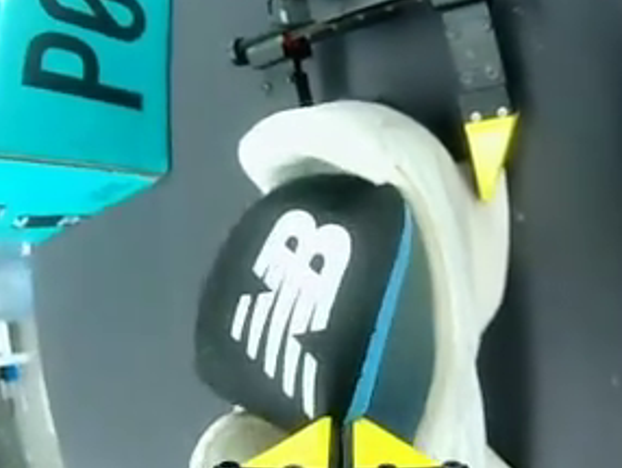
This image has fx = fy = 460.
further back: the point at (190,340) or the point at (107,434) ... the point at (107,434)
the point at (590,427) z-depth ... 17.9 cm
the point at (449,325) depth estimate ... 14.0 cm
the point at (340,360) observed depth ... 11.4 cm
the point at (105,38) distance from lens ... 30.8 cm
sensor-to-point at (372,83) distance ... 25.3 cm
